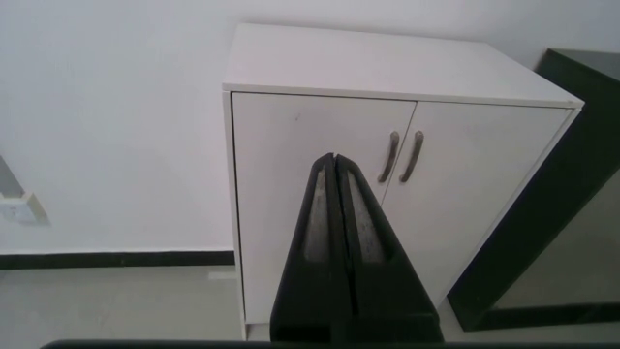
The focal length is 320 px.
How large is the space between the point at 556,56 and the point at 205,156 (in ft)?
2.54

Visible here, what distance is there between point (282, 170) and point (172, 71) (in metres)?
0.35

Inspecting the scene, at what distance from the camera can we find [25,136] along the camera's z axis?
0.68 meters

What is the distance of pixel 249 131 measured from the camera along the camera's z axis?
386mm

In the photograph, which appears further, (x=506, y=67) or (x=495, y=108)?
(x=506, y=67)

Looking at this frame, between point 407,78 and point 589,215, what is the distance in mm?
496

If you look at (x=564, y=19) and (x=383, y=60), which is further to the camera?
(x=564, y=19)

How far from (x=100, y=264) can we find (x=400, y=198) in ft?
2.98

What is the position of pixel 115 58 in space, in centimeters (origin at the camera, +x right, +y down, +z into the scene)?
(-36.0, -22.1, 59.2)

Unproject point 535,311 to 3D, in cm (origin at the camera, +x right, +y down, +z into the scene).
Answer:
(64.8, 38.4, 91.2)

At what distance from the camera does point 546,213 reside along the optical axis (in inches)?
25.98

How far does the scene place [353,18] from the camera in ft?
1.93

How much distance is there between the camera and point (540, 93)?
44.5 cm

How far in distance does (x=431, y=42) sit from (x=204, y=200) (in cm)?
63.7

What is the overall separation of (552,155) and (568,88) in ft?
0.43

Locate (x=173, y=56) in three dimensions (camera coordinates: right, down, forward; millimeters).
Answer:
(-254, -227, 598)

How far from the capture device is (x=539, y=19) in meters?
0.62

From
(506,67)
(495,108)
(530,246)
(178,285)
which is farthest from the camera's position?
(178,285)

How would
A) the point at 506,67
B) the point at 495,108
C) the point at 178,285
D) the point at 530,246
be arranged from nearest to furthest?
the point at 495,108 < the point at 506,67 < the point at 530,246 < the point at 178,285

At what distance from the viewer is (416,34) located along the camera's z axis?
0.61 metres

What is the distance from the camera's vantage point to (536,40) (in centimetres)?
64.9

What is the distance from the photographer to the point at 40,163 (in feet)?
2.36

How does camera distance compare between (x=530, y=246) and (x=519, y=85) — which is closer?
(x=519, y=85)
